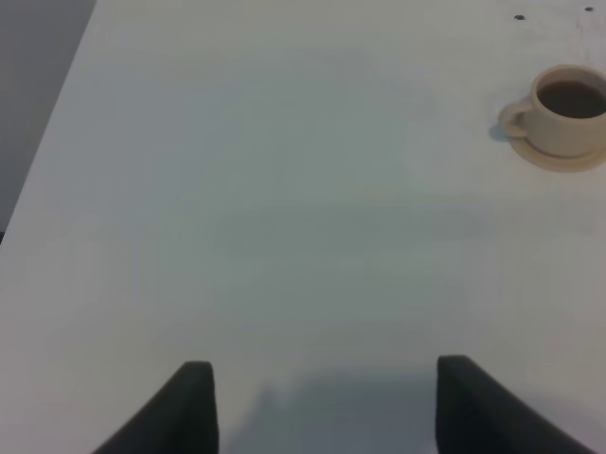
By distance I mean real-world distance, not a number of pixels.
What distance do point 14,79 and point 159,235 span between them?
0.935 ft

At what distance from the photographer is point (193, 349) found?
32.6 cm

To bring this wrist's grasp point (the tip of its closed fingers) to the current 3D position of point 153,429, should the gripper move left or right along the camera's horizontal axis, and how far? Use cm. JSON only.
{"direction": "left", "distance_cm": 2.8}

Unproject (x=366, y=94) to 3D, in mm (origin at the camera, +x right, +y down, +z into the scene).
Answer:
(44, -103, 433)

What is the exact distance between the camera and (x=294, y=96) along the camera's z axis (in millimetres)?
438

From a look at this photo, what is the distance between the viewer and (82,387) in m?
0.319

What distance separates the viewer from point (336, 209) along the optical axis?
1.227 ft

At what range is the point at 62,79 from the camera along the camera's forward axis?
51.8 centimetres

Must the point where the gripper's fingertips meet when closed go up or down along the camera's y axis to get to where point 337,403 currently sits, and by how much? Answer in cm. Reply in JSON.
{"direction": "down", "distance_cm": 6.1}

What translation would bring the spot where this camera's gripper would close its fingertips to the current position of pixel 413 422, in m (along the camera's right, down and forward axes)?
(0.050, 0.067, 0.170)

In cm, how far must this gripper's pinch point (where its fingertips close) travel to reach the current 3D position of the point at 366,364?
19.6

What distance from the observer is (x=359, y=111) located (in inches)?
16.69

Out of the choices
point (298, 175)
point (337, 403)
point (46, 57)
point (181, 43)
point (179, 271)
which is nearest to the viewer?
point (337, 403)

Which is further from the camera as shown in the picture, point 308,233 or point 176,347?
point 308,233

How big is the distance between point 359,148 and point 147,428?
330mm

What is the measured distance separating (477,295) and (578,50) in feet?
0.772

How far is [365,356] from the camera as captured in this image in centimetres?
31.6

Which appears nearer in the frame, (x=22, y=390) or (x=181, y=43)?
(x=22, y=390)

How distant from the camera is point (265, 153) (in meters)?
0.407

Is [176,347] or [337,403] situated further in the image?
[176,347]

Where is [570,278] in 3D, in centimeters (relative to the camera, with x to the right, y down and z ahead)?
(15.1, 2.8, 33.4)

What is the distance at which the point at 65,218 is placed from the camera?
387 mm

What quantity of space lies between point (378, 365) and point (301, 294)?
6.2cm

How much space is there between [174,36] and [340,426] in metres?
0.353

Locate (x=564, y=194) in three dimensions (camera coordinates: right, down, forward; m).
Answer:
(0.163, -0.023, 0.368)

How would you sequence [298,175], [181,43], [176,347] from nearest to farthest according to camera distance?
[176,347] → [298,175] → [181,43]

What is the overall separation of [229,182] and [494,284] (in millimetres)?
184
